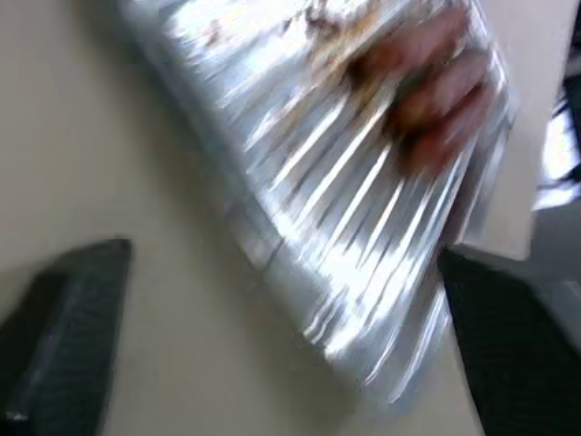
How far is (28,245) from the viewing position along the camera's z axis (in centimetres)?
8.5

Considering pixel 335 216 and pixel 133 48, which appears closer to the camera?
pixel 133 48

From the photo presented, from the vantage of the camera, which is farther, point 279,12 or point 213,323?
point 279,12

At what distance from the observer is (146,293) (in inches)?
4.04

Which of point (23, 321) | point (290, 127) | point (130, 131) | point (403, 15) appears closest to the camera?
point (23, 321)

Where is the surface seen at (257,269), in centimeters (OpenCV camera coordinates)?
(-0.8, 1.2, 12.6)

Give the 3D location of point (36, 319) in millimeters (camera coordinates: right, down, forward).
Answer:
(-34, 14, 69)

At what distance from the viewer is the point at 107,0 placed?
0.11 meters

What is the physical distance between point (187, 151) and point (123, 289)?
3.6 centimetres

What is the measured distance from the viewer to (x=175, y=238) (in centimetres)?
10.8

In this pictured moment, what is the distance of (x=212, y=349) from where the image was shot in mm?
109

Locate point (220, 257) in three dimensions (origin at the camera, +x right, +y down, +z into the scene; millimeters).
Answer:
(-15, 9, 118)

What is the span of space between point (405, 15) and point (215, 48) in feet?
0.37

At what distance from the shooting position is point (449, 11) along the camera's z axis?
0.22m

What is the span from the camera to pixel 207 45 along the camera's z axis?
0.13m

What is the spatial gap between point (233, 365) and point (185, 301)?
18 mm

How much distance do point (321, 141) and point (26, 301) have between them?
101 mm

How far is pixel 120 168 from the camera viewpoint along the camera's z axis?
102mm

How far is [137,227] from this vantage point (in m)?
0.10

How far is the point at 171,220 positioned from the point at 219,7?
5.9cm

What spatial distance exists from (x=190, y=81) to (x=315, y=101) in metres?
0.05

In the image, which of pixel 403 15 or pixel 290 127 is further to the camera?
pixel 403 15

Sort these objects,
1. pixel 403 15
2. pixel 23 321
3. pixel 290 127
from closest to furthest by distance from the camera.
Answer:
1. pixel 23 321
2. pixel 290 127
3. pixel 403 15
